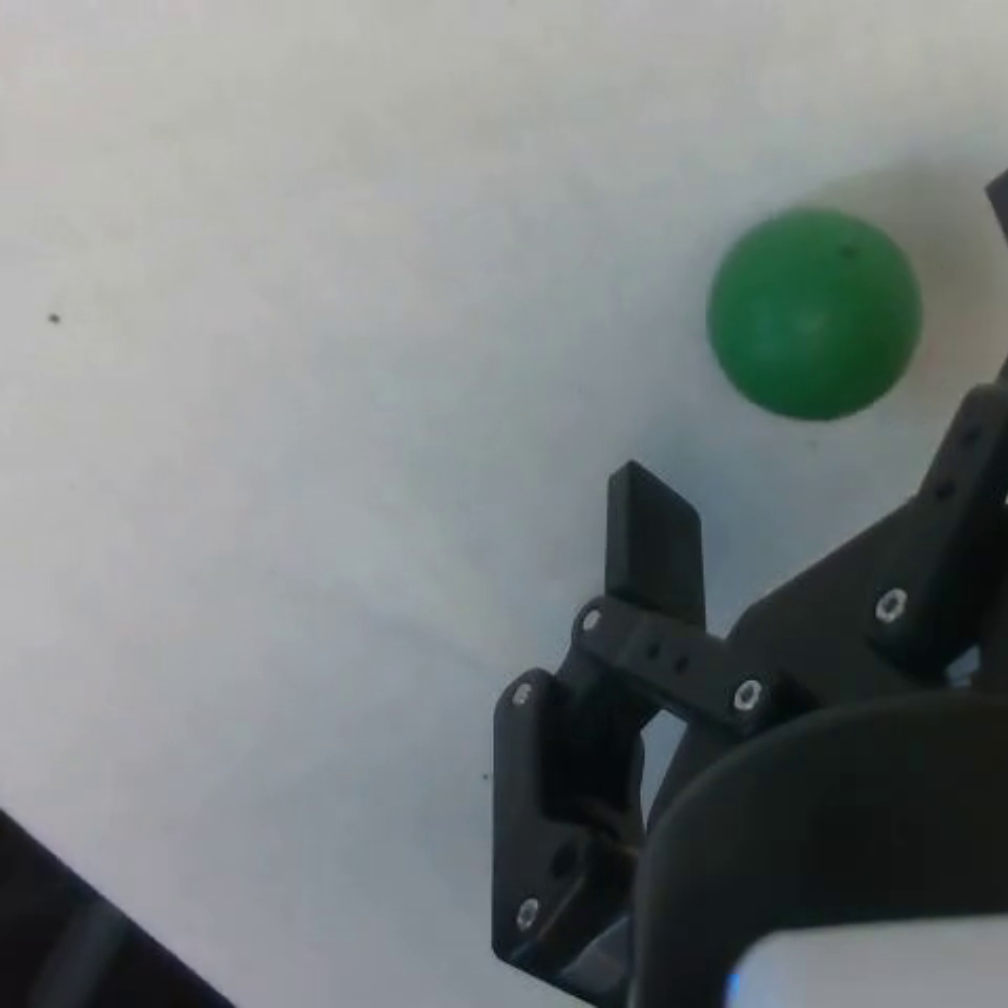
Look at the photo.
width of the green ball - 4 cm.
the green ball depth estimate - 24 cm.
